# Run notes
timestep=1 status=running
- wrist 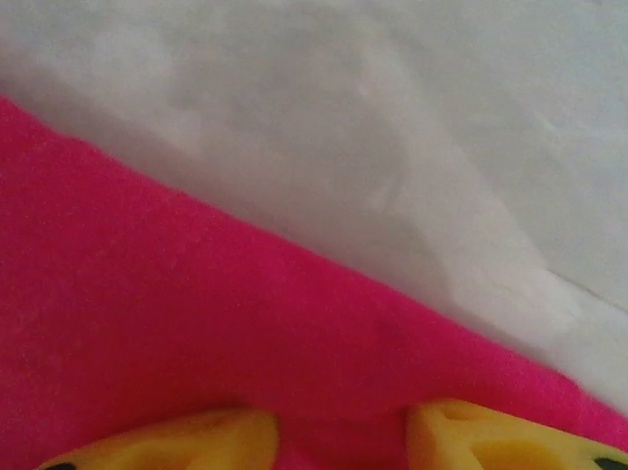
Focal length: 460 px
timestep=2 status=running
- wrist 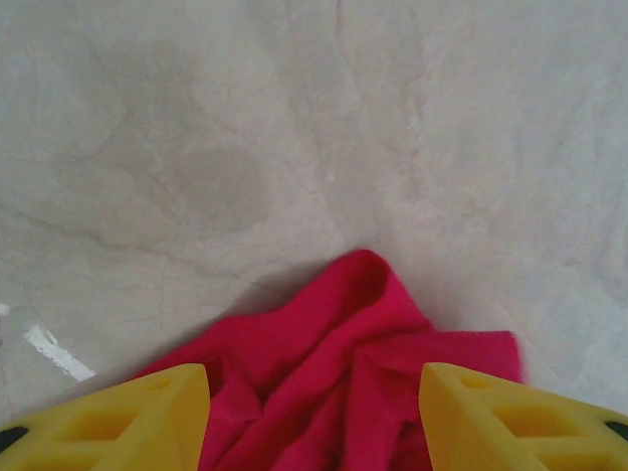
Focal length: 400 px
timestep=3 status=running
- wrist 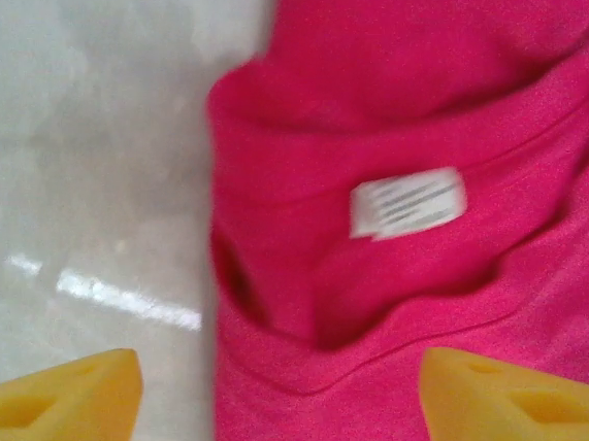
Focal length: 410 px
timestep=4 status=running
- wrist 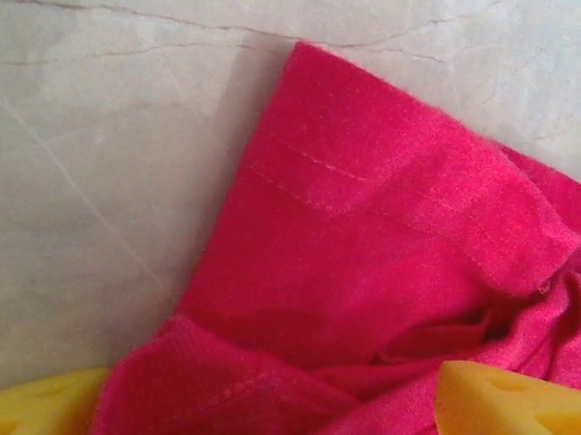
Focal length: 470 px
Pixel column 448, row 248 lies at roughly 122 mm from the camera.
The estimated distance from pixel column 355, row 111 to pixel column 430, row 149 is 25 mm.
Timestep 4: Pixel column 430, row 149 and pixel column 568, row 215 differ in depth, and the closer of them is pixel column 430, row 149.
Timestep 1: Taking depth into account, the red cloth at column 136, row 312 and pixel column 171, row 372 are 12 mm apart.
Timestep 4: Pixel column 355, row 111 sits 87 mm from the camera.
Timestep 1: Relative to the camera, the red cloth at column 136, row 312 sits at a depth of 71 mm.
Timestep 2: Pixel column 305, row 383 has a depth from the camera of 161 mm.
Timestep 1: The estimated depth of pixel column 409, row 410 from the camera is 84 mm.
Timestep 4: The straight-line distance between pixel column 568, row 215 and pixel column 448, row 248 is 59 mm.
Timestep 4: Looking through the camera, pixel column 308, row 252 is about 99 mm away.
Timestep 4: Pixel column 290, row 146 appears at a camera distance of 85 mm.
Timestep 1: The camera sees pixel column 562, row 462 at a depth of 62 mm.
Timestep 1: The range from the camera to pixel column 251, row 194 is 76 mm.
